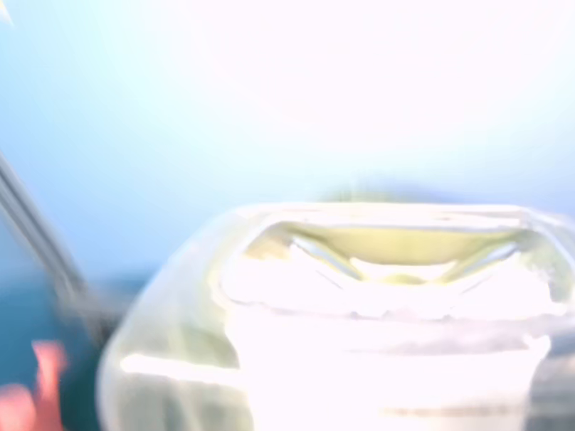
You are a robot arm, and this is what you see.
nearer the camera, the surface at (50, 174) or the surface at (252, 136) - The surface at (252, 136).
nearer the camera, the surface at (500, 72) or the surface at (177, 97) - The surface at (500, 72).
nearer the camera, the surface at (378, 182) or the surface at (402, 35) - The surface at (402, 35).
point-to-point distance the surface at (177, 97)–the surface at (402, 35) - 29.1 cm.
the surface at (104, 68) camera depth - 65.4 cm.
Euclidean the surface at (50, 174)–the surface at (500, 72) - 66.8 cm.
3D distance between the surface at (104, 68) and the surface at (378, 182) - 35.8 cm.
